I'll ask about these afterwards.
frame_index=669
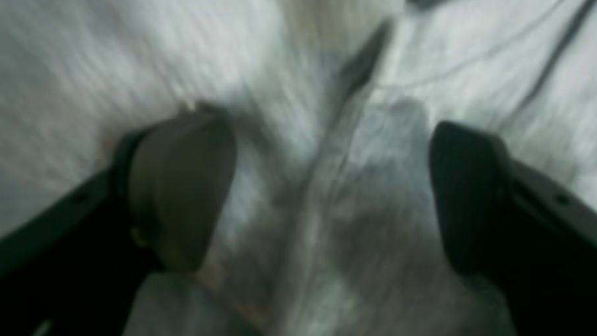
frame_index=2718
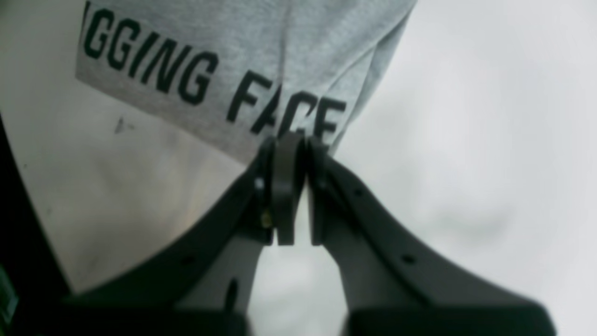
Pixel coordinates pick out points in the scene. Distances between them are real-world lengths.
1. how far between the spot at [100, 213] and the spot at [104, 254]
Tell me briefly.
About 3.2 centimetres apart.
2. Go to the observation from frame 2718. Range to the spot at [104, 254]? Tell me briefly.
Depth: 19.6 centimetres.
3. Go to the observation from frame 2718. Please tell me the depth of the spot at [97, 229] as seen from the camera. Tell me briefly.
Around 20.0 centimetres.
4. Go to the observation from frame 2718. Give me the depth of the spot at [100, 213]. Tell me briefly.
I'd say 20.2 centimetres.
